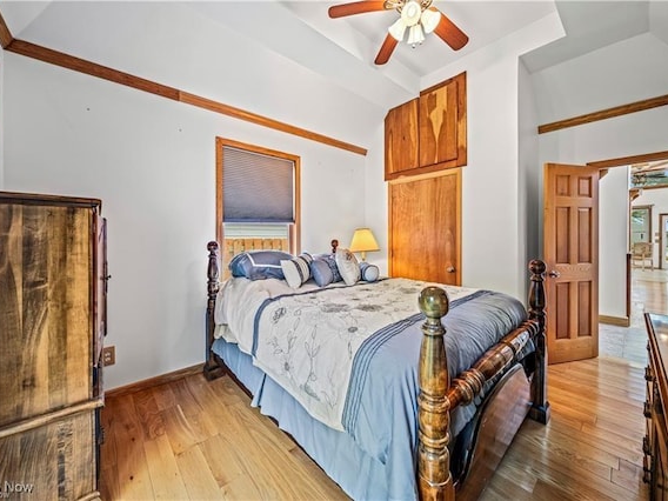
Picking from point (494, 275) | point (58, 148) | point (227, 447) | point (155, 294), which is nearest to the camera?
point (227, 447)

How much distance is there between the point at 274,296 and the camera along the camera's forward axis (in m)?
2.12

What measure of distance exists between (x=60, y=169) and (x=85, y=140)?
269mm

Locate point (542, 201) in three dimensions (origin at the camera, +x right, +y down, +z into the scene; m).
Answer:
(2.22, -0.52, 3.15)

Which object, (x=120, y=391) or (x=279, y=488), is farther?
(x=120, y=391)

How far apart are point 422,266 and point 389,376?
9.13ft

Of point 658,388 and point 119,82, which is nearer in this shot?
point 658,388

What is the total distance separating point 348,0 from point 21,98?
7.79 ft

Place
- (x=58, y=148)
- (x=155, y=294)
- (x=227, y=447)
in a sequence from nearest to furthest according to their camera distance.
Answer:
(x=227, y=447) → (x=58, y=148) → (x=155, y=294)

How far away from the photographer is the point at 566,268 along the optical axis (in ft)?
9.88

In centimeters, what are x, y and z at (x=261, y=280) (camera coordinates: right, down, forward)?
(-57, 24, 244)

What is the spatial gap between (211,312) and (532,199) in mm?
3461

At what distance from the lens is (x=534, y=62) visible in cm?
293

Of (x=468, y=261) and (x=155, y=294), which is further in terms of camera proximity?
(x=468, y=261)

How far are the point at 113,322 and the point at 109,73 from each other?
1869 millimetres

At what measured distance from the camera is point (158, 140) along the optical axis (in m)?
2.58

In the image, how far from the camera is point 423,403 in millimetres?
1024

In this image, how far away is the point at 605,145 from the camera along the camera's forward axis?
10.3 feet

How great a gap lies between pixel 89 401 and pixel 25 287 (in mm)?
520

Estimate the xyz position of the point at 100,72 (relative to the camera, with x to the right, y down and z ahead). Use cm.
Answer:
(-171, -131, 230)

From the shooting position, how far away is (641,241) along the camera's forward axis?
32.0 ft

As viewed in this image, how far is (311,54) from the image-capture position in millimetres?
2727

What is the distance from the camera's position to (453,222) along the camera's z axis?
342 cm
